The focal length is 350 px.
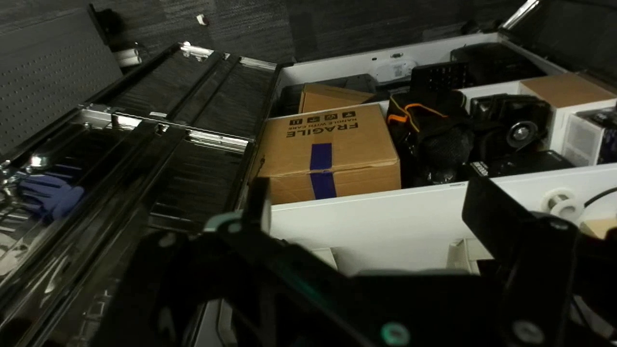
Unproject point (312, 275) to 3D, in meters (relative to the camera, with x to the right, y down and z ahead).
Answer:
(0.001, 0.024, 0.085)

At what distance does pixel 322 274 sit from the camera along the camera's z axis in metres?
0.085

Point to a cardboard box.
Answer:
(328, 145)

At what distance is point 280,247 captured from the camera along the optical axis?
0.317 feet

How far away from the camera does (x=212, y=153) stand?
31.68 inches

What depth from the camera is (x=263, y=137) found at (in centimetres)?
93.3

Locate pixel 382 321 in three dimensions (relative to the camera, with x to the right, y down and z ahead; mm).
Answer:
(14, 29, 69)

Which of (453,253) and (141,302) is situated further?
(453,253)

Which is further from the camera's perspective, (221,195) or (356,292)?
(221,195)

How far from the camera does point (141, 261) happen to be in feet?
0.316

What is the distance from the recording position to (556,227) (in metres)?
0.113

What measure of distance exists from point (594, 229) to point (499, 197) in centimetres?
68.3

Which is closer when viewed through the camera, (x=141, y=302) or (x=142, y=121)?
(x=141, y=302)

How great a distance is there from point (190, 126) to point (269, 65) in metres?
0.577

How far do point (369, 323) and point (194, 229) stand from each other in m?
0.575

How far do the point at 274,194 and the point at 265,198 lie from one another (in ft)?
2.216

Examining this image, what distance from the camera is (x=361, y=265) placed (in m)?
0.774

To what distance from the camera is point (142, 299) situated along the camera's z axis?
8.3 cm
